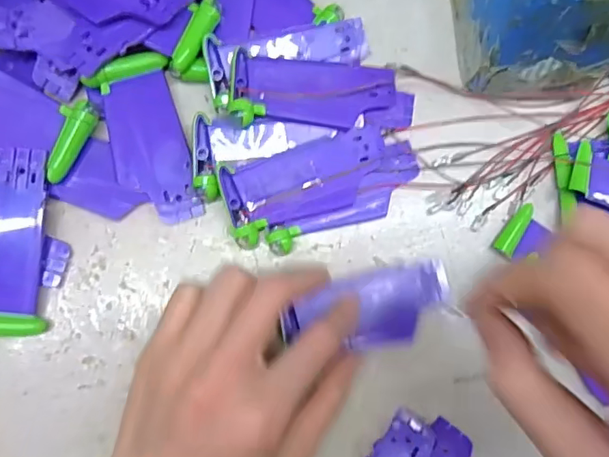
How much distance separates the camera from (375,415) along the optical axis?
273 mm

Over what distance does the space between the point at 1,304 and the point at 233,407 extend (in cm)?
13.3

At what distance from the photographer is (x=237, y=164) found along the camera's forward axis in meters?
0.264

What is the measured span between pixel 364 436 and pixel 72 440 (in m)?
0.142

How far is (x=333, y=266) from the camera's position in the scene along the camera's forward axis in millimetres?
276

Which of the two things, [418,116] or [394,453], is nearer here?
[394,453]

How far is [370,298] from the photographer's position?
27.6cm

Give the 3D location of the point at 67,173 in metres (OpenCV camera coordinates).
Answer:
(-0.120, -0.029, 0.265)

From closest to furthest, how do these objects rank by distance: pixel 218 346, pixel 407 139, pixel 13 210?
1. pixel 218 346
2. pixel 13 210
3. pixel 407 139

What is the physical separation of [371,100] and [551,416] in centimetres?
18.0

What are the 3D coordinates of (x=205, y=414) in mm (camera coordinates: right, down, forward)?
(-38, 72, 209)

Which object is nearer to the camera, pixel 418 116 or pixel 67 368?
pixel 67 368

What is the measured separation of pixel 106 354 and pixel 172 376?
0.063m

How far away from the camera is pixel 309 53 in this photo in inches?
10.97

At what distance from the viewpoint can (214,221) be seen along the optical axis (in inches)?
10.83

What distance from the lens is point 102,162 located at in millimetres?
265

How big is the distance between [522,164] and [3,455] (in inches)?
11.88

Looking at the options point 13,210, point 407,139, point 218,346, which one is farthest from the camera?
point 407,139

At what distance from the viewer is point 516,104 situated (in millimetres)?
295

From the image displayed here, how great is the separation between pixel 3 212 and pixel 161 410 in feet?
0.413

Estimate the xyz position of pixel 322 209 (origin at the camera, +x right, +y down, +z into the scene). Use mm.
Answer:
(10, -11, 273)

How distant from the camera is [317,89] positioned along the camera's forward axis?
0.899ft

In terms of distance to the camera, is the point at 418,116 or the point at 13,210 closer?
the point at 13,210
